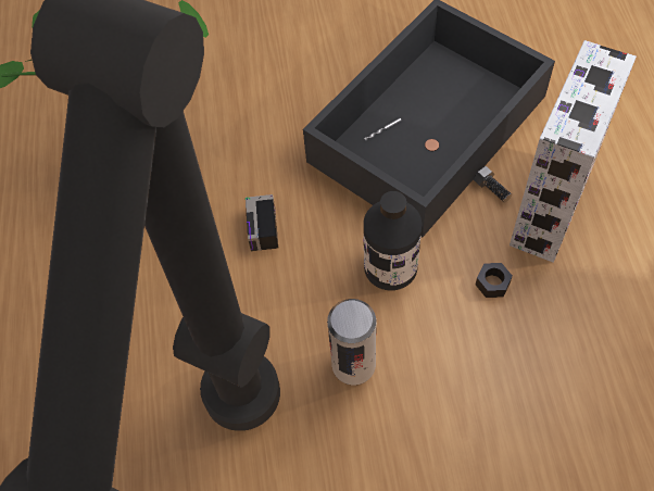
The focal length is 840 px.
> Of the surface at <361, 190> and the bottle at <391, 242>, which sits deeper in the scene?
the surface at <361, 190>
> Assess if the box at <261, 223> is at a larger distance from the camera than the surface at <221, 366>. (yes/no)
yes
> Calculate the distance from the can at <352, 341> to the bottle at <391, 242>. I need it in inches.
5.5in
